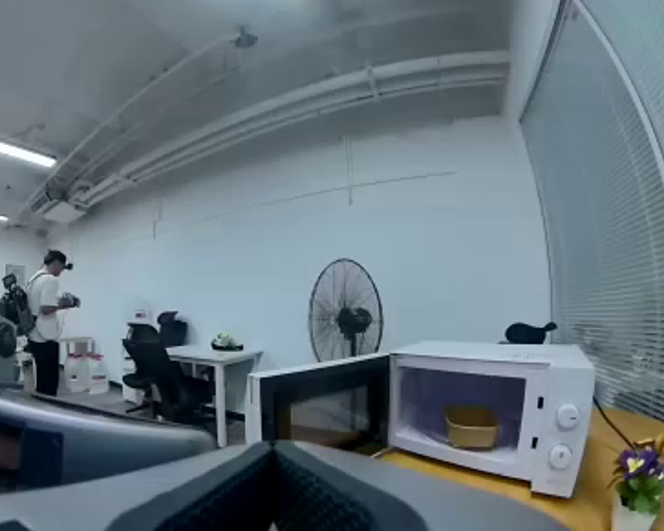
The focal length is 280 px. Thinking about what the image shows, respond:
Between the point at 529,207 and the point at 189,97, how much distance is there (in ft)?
10.379

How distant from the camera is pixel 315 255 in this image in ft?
7.614

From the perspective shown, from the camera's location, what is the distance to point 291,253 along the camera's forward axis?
7.816ft

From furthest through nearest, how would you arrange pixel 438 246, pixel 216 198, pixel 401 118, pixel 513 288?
pixel 216 198 > pixel 401 118 > pixel 438 246 > pixel 513 288

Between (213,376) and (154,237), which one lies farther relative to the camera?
(154,237)

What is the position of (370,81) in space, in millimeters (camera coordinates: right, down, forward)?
(314, -1332, 1878)

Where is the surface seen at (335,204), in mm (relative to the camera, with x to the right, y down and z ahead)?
(37, -521, 2361)

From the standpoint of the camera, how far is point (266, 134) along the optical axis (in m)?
2.710

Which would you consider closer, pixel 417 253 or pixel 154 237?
pixel 417 253

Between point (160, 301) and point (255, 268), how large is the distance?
4.356 ft

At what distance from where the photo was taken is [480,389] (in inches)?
27.14

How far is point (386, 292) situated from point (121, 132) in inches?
140.86

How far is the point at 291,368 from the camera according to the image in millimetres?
465

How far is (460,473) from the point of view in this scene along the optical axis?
47.4 centimetres

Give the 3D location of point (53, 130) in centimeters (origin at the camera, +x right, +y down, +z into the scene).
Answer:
(-322.4, -179.0, 219.1)

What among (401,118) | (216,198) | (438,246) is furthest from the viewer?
(216,198)

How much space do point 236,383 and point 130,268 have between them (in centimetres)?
217.8

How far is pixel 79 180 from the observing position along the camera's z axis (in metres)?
2.896

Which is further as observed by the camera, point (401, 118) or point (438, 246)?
point (401, 118)

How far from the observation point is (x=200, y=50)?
1.630 m

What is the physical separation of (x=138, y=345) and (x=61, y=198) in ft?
10.962

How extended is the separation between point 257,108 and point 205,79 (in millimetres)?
846

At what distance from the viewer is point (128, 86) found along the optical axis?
2.128m
